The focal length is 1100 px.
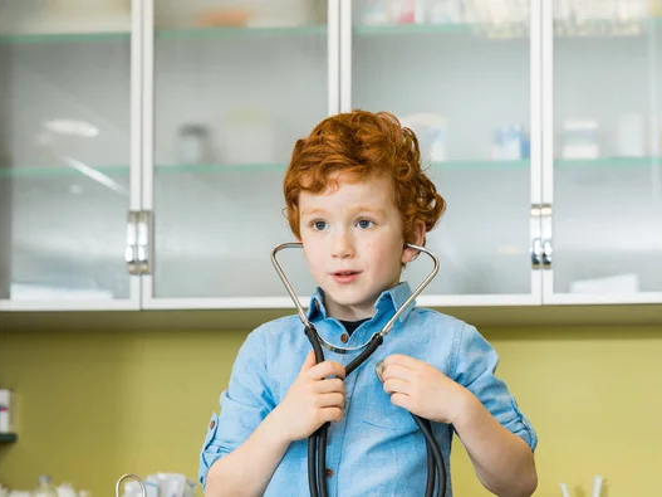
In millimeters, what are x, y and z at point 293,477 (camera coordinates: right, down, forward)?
(-42, 254, 1216)

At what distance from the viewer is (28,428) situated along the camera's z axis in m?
2.78

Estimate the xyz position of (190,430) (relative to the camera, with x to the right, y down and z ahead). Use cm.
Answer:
(-35, 45, 272)

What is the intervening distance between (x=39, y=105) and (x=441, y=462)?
1725 millimetres

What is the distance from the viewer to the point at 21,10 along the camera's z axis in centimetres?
259

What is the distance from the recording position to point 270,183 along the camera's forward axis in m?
2.46

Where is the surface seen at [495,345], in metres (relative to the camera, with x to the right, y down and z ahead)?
(0.40, 0.23, 2.64)

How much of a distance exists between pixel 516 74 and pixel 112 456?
4.44 ft

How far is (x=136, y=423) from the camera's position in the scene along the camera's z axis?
274 cm

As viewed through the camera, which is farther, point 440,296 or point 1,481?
point 1,481

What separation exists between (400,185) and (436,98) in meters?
1.21

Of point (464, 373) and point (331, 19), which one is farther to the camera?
point (331, 19)

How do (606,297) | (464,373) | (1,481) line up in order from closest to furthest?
(464,373) < (606,297) < (1,481)

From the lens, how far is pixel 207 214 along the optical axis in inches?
97.0

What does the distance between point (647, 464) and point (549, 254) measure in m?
0.64

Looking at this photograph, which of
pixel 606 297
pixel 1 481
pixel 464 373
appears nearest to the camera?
pixel 464 373

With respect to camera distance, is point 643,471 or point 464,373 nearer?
point 464,373

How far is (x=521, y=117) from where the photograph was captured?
94.2 inches

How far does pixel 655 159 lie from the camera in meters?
2.37

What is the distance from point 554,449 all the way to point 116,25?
143 cm

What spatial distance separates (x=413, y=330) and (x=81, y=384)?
1678mm

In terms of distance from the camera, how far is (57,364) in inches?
110

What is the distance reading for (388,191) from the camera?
126cm
